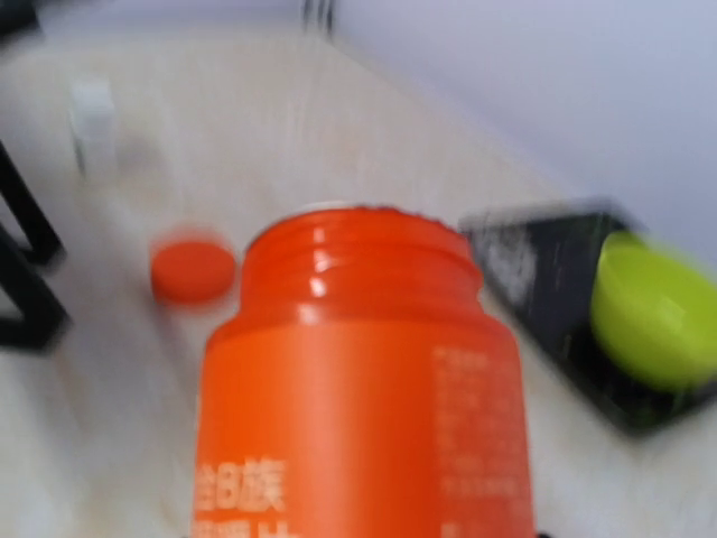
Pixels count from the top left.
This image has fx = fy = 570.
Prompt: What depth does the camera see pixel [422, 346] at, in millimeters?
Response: Approximately 69 millimetres.

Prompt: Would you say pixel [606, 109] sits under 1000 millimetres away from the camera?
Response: yes

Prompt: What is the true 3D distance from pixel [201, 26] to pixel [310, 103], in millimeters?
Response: 260 millimetres

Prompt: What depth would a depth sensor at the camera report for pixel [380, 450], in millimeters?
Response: Maybe 63 millimetres.

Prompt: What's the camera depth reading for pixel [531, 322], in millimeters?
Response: Roughly 373 millimetres from the viewpoint.

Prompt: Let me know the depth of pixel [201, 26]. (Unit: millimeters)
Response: Looks like 725 millimetres.

